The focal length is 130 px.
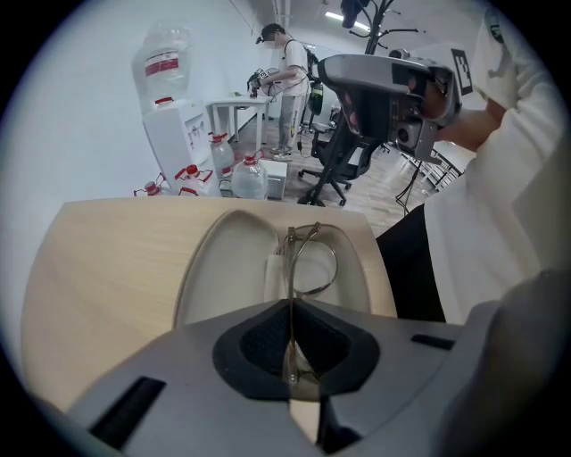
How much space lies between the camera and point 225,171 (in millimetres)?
1130

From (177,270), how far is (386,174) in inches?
115.55

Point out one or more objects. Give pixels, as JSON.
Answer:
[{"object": "water dispenser", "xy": [179, 144]}, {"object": "jug", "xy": [162, 63]}]

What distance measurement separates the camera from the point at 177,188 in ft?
2.097

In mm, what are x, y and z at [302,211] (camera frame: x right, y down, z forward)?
(20, -28, 207)

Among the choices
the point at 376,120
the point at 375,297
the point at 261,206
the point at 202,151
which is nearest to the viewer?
the point at 376,120

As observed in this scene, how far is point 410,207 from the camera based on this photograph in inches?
64.40

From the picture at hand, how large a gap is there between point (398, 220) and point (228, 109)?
9.199 feet

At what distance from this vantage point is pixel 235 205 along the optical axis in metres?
0.194

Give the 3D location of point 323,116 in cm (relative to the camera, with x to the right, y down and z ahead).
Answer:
(84.9, -278.5, 268.4)

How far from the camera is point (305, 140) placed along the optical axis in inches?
89.48

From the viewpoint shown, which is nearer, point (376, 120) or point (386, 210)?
point (376, 120)

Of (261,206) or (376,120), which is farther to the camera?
(261,206)

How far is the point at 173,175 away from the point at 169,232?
96.2 cm

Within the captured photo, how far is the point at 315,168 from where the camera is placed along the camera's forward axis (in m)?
1.727

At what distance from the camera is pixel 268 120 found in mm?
3062

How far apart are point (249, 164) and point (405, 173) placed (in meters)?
3.412

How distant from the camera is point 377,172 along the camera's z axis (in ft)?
6.590
